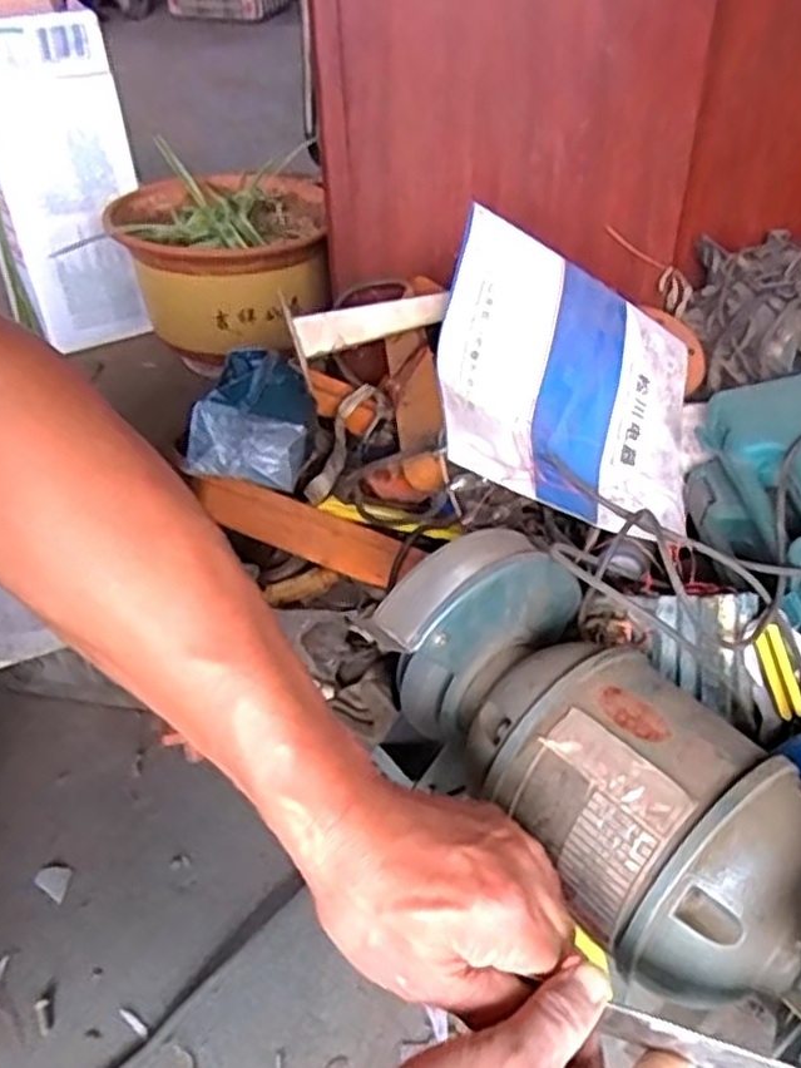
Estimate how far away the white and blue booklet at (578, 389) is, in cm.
69.6
